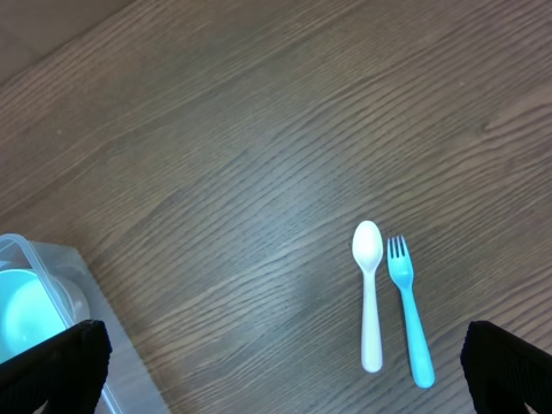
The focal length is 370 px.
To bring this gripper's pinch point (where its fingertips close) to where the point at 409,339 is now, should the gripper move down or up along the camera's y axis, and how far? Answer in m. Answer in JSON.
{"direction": "down", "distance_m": 0.105}

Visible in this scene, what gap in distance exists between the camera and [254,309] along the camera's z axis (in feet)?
1.382

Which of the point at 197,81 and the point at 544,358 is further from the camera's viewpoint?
the point at 197,81

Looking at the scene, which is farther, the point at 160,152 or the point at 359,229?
the point at 160,152

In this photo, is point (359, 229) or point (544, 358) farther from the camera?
point (359, 229)

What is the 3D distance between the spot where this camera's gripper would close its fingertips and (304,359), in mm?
342

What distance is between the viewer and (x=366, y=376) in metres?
0.399

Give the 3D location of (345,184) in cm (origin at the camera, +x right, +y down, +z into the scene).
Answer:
(8.0, -2.6, 42.7)

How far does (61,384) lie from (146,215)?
0.389 m

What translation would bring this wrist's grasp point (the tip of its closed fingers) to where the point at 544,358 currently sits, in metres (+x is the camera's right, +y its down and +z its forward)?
(0.051, -0.005, -0.025)

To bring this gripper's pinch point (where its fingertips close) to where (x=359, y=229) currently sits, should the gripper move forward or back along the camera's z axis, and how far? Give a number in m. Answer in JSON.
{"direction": "forward", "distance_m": 0.315}

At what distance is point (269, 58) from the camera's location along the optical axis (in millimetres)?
456

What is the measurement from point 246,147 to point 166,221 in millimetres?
130

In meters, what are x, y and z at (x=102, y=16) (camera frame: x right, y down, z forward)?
(-0.225, -0.248, 0.484)

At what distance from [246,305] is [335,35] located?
0.338 meters

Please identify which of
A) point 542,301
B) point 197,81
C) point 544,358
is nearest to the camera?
point 544,358

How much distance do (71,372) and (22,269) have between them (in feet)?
1.268

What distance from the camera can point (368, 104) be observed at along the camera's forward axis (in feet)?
1.427

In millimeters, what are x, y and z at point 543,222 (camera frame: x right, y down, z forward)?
(289, 17, 396)

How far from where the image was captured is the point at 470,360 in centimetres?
9.1

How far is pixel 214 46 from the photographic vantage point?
467mm

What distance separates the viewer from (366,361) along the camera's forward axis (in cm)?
39.2

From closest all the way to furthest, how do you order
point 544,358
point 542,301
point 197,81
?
point 544,358 < point 542,301 < point 197,81

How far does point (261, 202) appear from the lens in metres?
0.435

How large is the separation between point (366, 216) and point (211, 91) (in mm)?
241

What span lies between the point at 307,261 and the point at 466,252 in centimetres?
17.3

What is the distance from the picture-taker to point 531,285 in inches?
15.35
